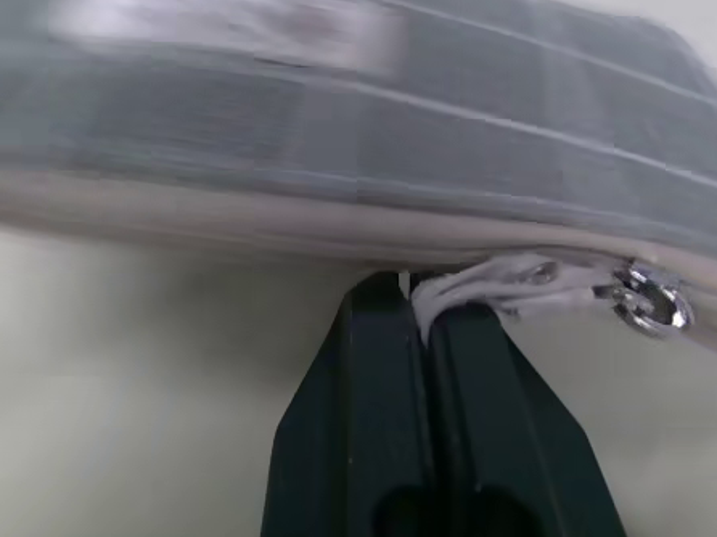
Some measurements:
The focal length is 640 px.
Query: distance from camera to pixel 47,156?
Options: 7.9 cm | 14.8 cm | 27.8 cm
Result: 7.9 cm
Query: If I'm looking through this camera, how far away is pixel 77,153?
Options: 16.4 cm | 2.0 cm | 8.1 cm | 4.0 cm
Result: 8.1 cm
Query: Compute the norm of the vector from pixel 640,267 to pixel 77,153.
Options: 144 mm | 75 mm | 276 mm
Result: 75 mm
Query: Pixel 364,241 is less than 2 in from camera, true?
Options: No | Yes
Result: No
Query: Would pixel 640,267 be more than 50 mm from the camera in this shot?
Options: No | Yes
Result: Yes
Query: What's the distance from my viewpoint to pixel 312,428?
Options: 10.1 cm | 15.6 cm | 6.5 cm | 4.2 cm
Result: 6.5 cm
